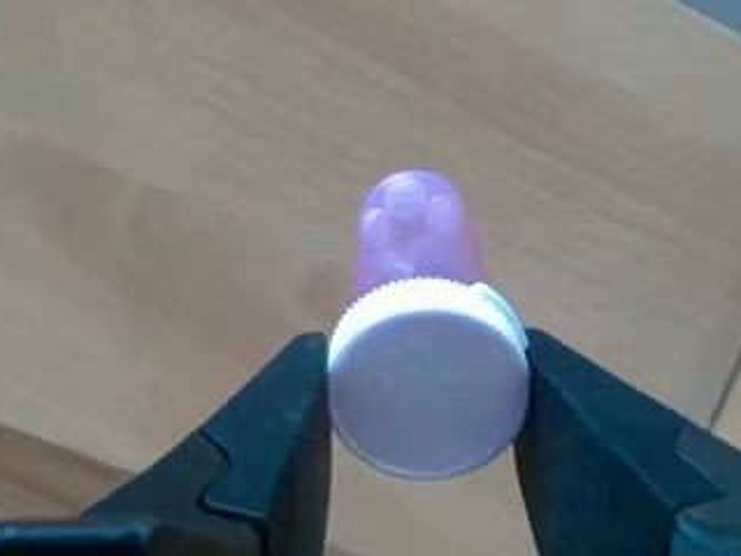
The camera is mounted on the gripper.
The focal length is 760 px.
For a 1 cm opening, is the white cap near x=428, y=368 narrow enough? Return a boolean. false
